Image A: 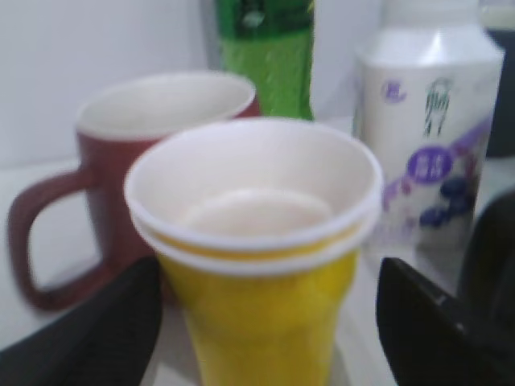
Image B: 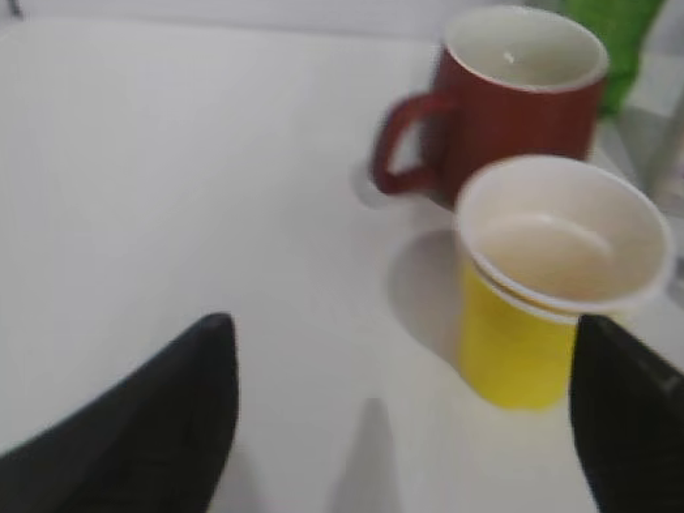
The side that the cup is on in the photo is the right.
